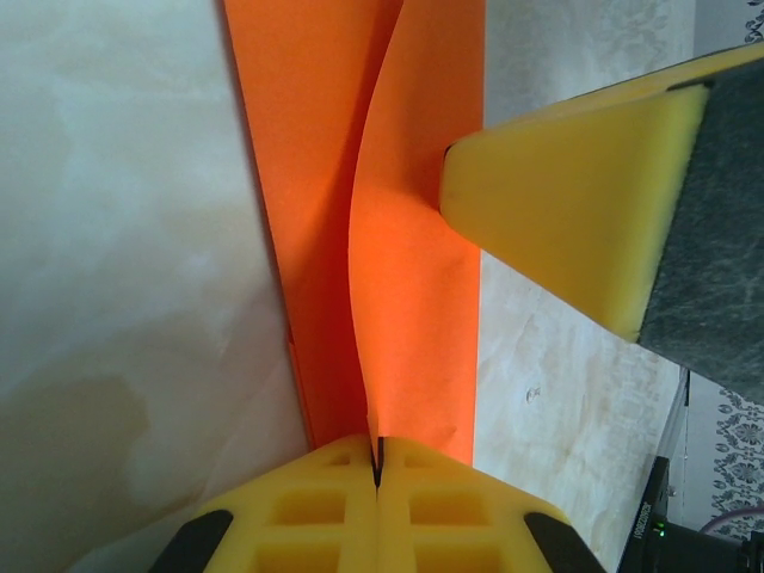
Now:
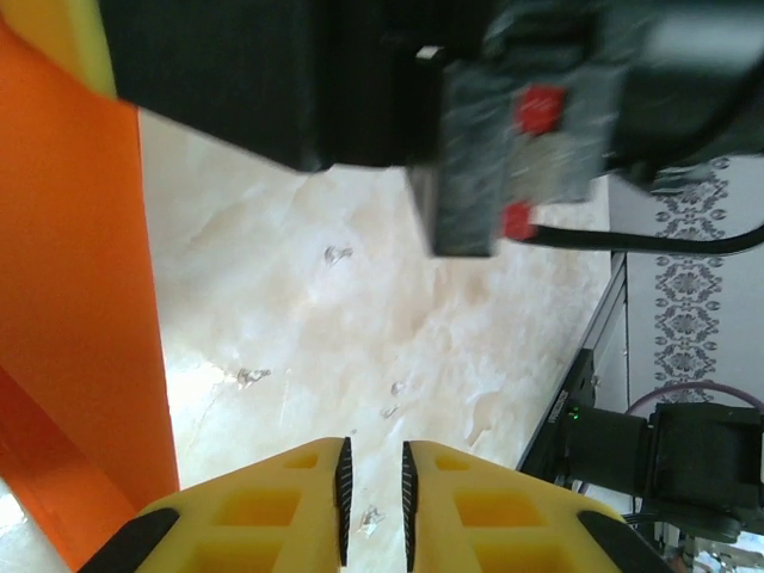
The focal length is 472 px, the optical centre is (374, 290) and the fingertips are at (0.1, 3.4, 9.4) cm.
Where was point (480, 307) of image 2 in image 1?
[603, 426]
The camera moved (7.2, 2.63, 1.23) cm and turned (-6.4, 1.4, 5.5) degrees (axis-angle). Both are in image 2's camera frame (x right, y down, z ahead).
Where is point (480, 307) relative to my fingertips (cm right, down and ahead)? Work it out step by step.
Match in image 1: (603, 426)
Lens distortion: small
With the camera's turn undone = (603, 426) rotated by (6.4, -1.4, -5.5) degrees = (593, 348)
Shift in x = 593 - 480 = 113 px
Pixels from centre = 593 - 374 = 219 px
Depth = (focal length * move right - pixels from centre * move ahead) / shift = (472 * 7.2 - 219 * 1.23) / 113 = (3398.4 - 269.37) / 113 = 3129.03 / 113 = 27.7 cm
Right of the camera = (x - centre x) * depth / focal length = (480 - 374) * 27.7 / 472 = 6.2 cm
Down from the camera = (y - centre y) * depth / focal length = (307 - 290) * 27.7 / 472 = 1.0 cm
From the fingertips = (right, down, depth) - fingertips = (6.2, 1.0, 27.7) - (0.1, 3.4, 9.4) = (6.1, -2.4, 18.3) cm
Between the fingers? no
